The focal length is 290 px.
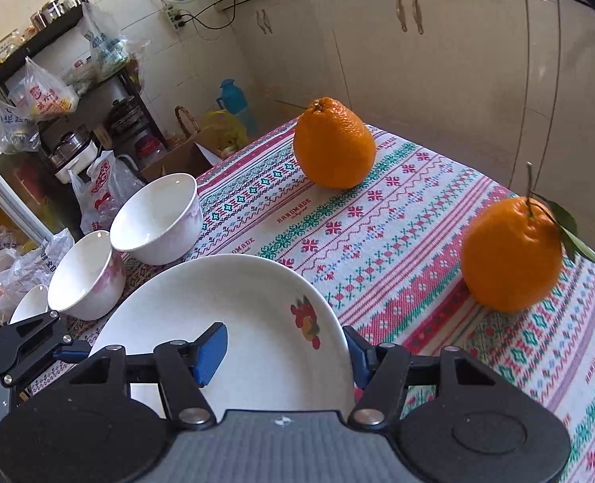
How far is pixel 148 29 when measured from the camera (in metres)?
1.157

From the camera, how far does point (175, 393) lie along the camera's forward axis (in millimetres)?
61

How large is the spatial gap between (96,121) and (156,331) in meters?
1.647

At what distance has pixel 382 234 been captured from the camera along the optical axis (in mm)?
255

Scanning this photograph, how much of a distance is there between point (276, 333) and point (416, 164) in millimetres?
247

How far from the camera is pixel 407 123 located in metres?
1.000

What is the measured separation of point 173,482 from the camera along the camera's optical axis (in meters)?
0.033

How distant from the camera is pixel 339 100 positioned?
1232mm

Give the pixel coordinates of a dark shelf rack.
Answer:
(36, 46)

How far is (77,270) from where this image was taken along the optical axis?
0.961ft

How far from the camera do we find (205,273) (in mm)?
179

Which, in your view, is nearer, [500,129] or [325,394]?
[325,394]

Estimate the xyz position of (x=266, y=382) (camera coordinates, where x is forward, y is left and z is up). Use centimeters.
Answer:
(13.7, 1.5, -7.1)

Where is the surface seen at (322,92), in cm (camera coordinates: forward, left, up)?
(128.5, -12.6, 71.1)

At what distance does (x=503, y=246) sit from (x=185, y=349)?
17.8cm

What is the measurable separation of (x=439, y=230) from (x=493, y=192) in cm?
8.6

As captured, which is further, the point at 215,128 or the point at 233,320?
the point at 215,128

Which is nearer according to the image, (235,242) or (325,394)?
(325,394)
